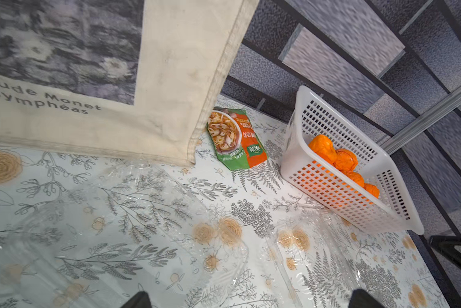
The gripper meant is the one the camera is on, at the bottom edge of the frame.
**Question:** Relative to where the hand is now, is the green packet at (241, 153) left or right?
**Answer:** Left, I think.

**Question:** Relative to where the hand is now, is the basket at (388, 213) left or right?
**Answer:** Right, I think.

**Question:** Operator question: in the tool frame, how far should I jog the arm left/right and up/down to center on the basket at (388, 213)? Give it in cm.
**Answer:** To line the gripper up with the basket at (388, 213) in its own frame, it should move 26.8 cm to the right and 13.9 cm down.

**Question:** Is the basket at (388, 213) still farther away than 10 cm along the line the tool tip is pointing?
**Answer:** yes

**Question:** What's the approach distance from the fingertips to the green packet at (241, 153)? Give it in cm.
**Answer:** The green packet at (241, 153) is 32.2 cm ahead.

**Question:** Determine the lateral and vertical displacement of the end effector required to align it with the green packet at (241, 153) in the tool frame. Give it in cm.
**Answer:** It's 1.1 cm to the left and 4.7 cm down in the gripper's frame.

